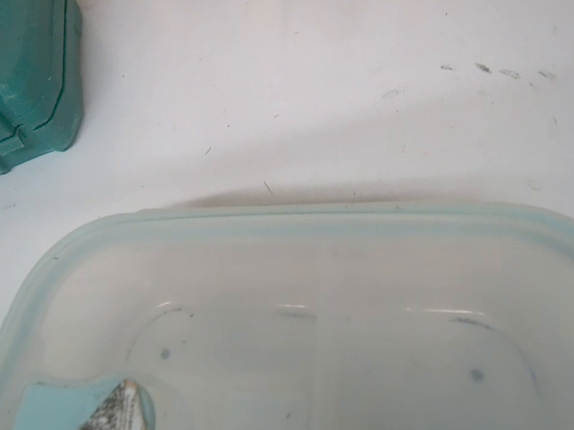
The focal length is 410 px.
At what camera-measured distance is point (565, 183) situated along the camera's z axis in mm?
203

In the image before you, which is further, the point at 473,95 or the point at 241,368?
the point at 473,95

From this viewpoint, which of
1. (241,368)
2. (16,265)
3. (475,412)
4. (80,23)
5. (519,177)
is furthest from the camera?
(80,23)

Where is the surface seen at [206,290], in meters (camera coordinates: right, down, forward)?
(-0.041, 0.036, 0.203)

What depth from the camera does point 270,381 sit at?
0.17 meters

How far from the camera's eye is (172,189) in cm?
24.4

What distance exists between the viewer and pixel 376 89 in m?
0.26

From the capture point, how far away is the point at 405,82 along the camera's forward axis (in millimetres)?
258

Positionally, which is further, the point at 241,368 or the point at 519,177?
the point at 519,177

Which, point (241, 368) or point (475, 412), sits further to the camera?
point (241, 368)

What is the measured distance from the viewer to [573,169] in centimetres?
20.6

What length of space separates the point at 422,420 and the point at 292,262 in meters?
0.09

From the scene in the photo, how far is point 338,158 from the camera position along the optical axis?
0.23 meters

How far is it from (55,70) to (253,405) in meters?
0.25

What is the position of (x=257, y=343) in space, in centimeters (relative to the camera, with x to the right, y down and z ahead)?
(-1.4, 5.6, 18.4)

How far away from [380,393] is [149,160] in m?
0.19

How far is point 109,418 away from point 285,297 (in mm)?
96

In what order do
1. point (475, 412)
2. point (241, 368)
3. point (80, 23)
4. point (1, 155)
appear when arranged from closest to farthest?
point (475, 412)
point (241, 368)
point (1, 155)
point (80, 23)

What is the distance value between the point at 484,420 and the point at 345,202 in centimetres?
11.0

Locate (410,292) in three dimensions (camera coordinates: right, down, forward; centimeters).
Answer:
(5.5, 3.3, 18.6)

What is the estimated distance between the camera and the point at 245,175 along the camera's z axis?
0.786 feet

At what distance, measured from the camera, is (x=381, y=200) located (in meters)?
0.21

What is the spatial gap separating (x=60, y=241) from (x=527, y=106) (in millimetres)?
274
